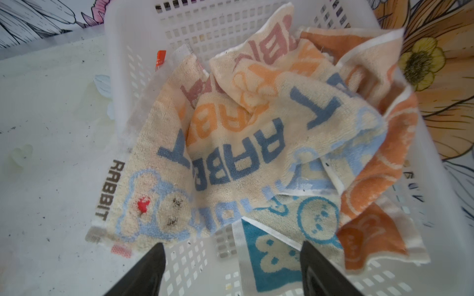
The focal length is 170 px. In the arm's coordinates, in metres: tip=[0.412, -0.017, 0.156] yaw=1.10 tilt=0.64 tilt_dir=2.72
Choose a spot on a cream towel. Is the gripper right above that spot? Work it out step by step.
Cream towel: at (159, 204)
Spot straight below the gripper: (233, 220)
Gap right in the picture ≈ -0.060 m
Gap up in the picture ≈ 0.021 m
Picture right, in the arm's axes = (cos(yaw), sin(yaw)) = (cos(1.10), sin(1.10)) = (0.454, 0.891)
Picture up, in the arm's axes = (-sin(yaw), cos(yaw)) = (-0.891, 0.454)
Move = gap right · picture right + gap up · picture up = -0.060 · (0.454, 0.891) + 0.021 · (-0.891, 0.454) = (-0.046, -0.044) m
Target = tip + move = (0.412, -0.017) + (-0.046, -0.044) = (0.366, -0.061) m
Length of the move = √((-0.046)² + (-0.044)²) = 0.064 m
Lined up (within 0.02 m)? 0.064 ≥ 0.02, so no
